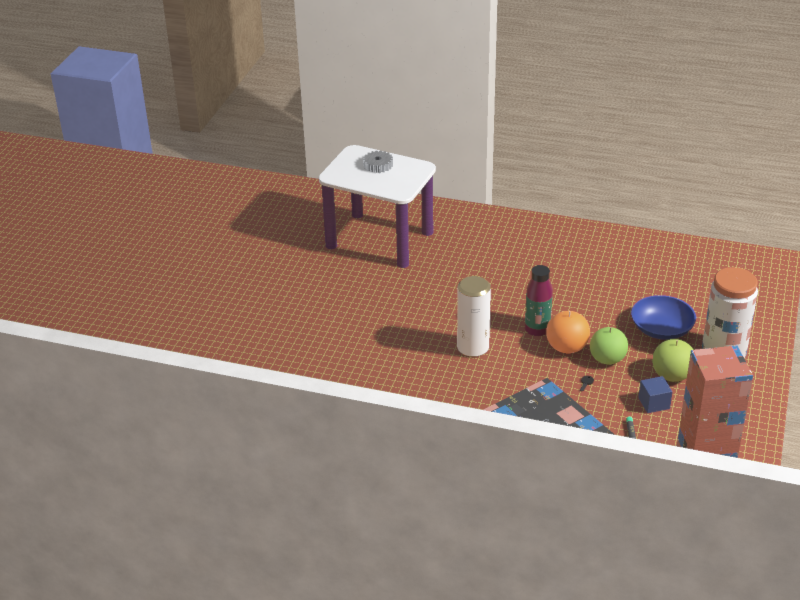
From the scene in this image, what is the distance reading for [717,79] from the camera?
14.421 ft

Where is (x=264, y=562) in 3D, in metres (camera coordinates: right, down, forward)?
(-0.159, 0.307, 1.570)

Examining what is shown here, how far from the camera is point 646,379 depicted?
2115 millimetres

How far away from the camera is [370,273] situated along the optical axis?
2.411m

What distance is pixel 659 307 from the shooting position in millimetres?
2299

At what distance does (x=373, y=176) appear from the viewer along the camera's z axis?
2391mm

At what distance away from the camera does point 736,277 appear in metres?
2.131

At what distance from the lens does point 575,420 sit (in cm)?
207.7

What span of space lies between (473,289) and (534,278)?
4.62 inches

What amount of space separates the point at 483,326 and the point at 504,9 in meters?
2.870

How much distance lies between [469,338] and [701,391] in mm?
447

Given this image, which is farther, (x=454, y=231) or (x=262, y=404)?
(x=454, y=231)

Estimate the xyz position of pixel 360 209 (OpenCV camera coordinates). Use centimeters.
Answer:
(-7.5, -17.1, 253.9)

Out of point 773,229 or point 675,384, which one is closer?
point 675,384

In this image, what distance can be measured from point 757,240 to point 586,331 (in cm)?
164.9

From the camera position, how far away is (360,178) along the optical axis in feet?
7.832

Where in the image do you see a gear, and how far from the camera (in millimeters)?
(378, 161), 2402 millimeters

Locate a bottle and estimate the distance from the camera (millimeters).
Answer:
(538, 301), 2217 millimeters

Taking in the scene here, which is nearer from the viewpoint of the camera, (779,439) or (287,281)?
(779,439)
